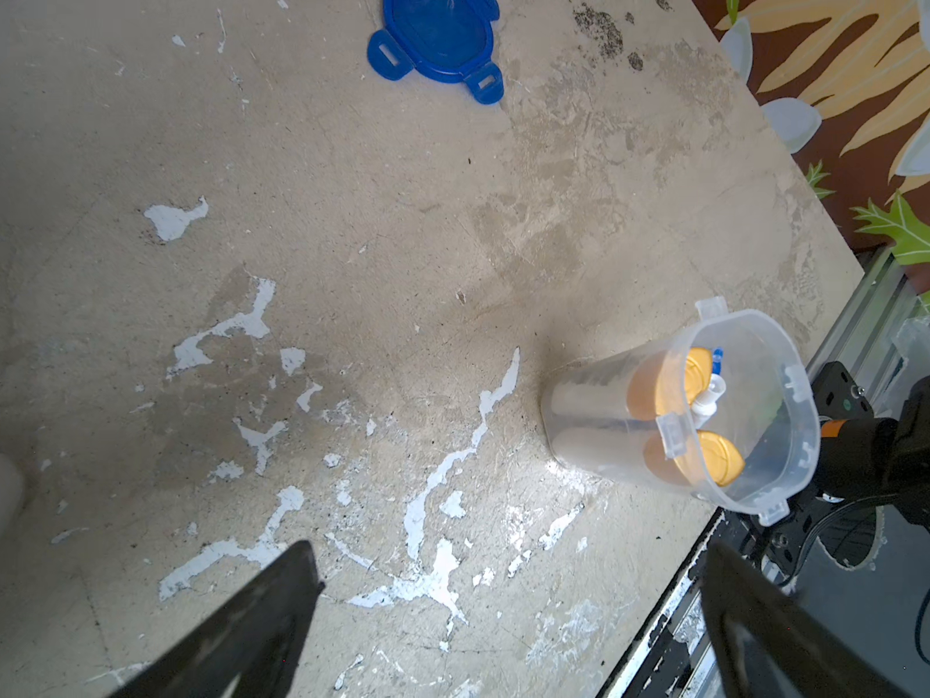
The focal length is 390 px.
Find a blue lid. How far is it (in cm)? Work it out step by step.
Position in the image: (436, 35)
Edges: (367, 52), (491, 52)
Size in pixels = 491 - 367 = 124 px
Physical size ≈ 9.6 cm
Distance from the camera = focal length × physical size / size in pixels = 390 × 9.6 / 124 = 30.2 cm
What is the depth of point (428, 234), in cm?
27.5
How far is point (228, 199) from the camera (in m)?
0.234
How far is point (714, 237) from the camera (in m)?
0.380
